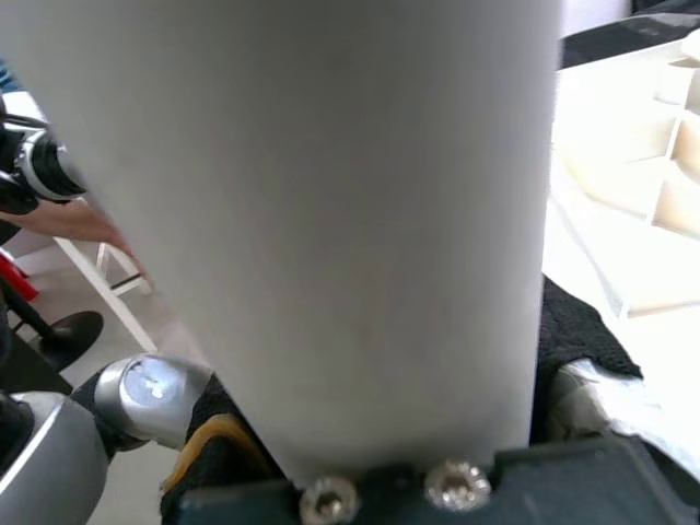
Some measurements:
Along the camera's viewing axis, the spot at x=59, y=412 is 33.2 cm out.
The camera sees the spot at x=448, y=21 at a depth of 3.8 cm.
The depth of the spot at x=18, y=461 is 29.1 cm.
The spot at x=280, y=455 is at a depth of 7.2 cm.
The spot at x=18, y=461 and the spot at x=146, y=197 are 34.3 cm apart.
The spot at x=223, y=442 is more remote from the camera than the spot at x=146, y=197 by 2.4 cm.
